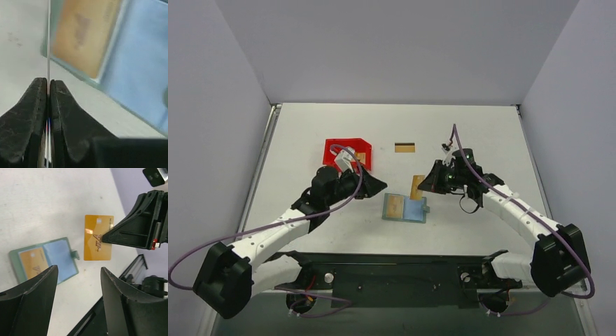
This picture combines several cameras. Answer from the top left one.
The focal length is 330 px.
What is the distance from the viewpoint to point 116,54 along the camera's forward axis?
0.902 ft

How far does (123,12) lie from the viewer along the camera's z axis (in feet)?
0.86

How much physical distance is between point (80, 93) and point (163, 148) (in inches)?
11.28

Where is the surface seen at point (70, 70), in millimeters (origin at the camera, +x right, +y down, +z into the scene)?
(-14, -14, 312)

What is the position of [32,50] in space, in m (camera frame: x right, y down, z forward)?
(-0.056, -0.037, 0.349)

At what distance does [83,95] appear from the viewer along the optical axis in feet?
1.05

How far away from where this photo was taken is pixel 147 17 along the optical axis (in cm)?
25.2

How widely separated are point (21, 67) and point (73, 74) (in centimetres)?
8.4

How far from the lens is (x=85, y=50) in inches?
11.45

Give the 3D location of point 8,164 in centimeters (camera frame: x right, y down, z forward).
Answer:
(-1.0, 1.0, 4.3)

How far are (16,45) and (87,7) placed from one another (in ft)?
0.39

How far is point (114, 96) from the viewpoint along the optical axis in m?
0.29

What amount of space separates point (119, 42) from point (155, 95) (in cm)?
5.1

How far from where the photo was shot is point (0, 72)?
39.6cm

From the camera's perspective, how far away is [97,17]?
27.5cm

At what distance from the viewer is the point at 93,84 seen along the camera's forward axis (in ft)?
0.98

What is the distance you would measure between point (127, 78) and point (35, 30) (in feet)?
0.39

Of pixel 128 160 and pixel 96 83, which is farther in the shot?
pixel 96 83

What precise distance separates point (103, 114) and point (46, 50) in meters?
0.09
